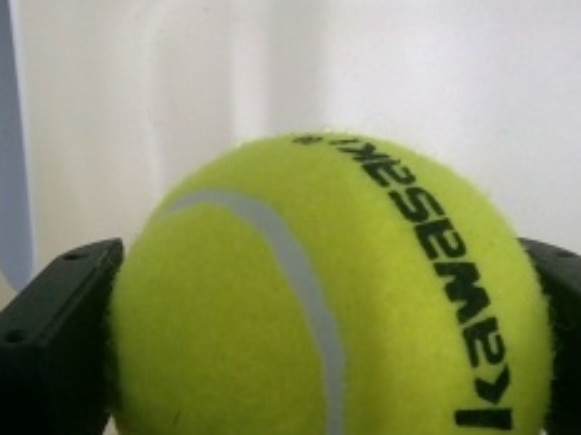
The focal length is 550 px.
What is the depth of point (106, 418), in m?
0.09
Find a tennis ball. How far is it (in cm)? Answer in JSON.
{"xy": [329, 321], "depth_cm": 6.5}
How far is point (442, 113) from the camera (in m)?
0.22
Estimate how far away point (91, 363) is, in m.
0.08
